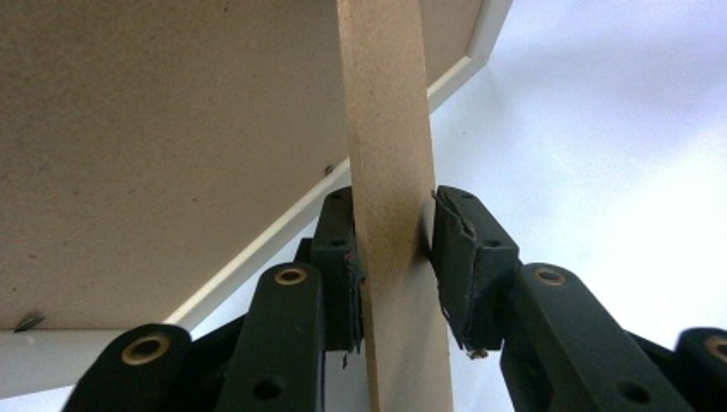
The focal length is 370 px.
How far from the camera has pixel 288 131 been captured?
155 millimetres

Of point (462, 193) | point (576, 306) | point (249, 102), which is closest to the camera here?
point (576, 306)

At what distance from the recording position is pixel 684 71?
203mm

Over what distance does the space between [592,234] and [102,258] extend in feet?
0.674

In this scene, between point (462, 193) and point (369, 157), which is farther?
point (462, 193)

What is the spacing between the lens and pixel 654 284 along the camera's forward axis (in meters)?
0.161

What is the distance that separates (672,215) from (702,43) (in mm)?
113

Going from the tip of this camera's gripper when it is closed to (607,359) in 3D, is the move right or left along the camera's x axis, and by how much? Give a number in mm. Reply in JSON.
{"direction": "right", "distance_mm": 25}

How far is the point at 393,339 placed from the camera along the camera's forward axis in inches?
3.18

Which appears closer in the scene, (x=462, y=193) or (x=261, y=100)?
(x=462, y=193)

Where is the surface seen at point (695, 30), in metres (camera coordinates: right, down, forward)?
(0.191, -0.102, 0.214)

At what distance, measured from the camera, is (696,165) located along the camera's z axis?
0.180 meters

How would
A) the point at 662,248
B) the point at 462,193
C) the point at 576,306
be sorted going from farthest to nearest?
the point at 662,248 > the point at 462,193 > the point at 576,306

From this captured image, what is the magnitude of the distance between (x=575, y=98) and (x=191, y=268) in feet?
0.721

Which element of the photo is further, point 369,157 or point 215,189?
point 215,189

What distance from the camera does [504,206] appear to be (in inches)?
7.33

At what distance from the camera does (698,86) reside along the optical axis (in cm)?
19.8

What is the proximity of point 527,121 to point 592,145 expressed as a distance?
0.114 ft

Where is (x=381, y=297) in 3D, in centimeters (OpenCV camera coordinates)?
(0.4, 1.9, 7.8)

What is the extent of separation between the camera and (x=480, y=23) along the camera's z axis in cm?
20.2

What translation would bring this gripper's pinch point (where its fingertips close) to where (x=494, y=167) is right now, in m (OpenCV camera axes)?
(0.059, -0.028, 0.083)

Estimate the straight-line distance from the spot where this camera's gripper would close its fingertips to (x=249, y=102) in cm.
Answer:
6.8

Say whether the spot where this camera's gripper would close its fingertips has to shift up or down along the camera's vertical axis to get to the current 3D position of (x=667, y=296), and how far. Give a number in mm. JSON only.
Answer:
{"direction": "down", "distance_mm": 31}

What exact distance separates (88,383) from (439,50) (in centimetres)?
19.4

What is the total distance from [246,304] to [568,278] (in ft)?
0.509

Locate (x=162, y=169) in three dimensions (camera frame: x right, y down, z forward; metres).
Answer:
(-0.067, -0.012, 0.123)

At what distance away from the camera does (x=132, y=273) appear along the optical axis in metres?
0.148
